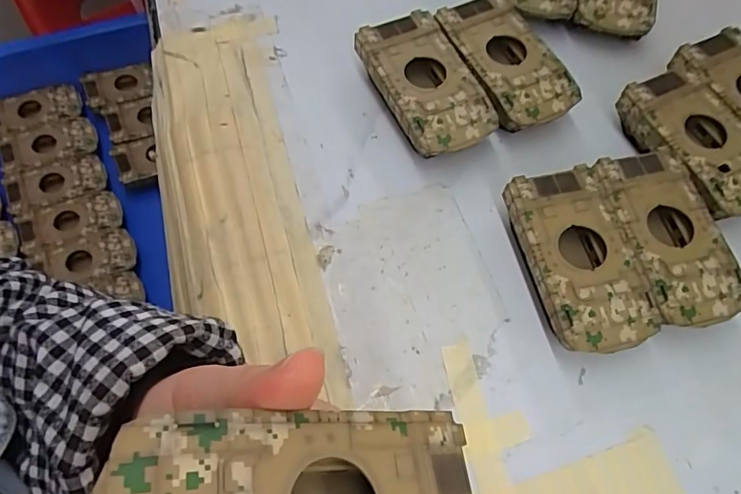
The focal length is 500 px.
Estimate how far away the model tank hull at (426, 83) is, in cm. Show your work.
Endpoints: (386, 22), (466, 148)
Physical span ≈ 8.9 cm
Span in the image = √((466 − 386)² + (148 − 22)²) = 149 px
Distance from the camera = focal length × physical span / span in the image = 500 × 8.9 / 149 = 29.9 cm
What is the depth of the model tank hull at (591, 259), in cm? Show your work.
Endpoints: (546, 174), (617, 351)
Physical span ≈ 9.9 cm
Span in the image = √((617 − 546)² + (351 − 174)²) = 191 px
Distance from the camera = focal length × physical span / span in the image = 500 × 9.9 / 191 = 25.9 cm
